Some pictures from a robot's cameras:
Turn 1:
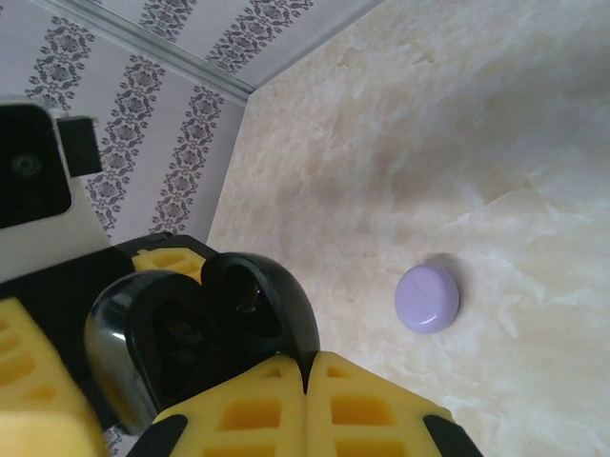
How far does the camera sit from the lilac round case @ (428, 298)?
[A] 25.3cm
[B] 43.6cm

A

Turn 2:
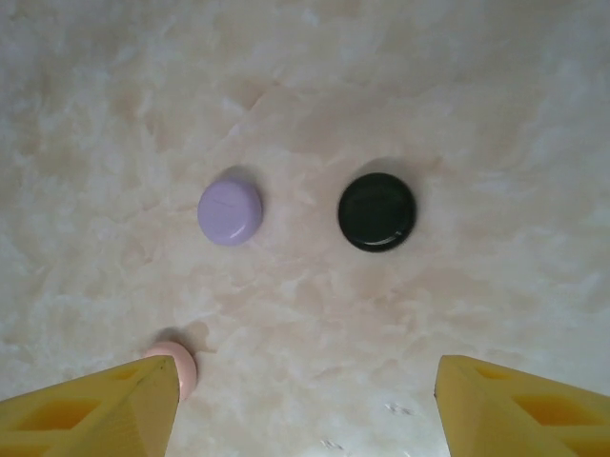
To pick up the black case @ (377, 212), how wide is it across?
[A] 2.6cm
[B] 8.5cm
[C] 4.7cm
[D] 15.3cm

C

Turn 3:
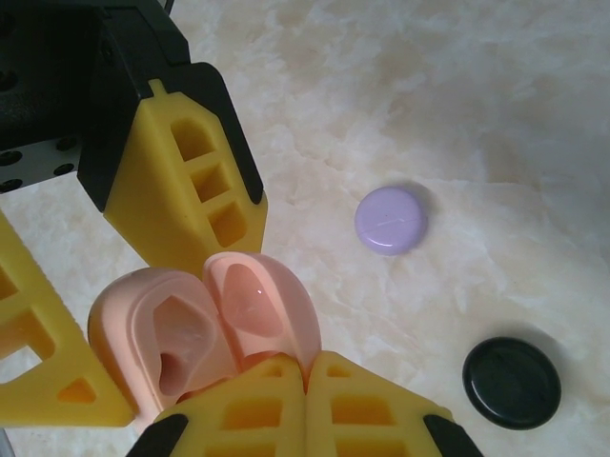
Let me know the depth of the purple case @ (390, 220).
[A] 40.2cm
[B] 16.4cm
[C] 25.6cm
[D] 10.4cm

C

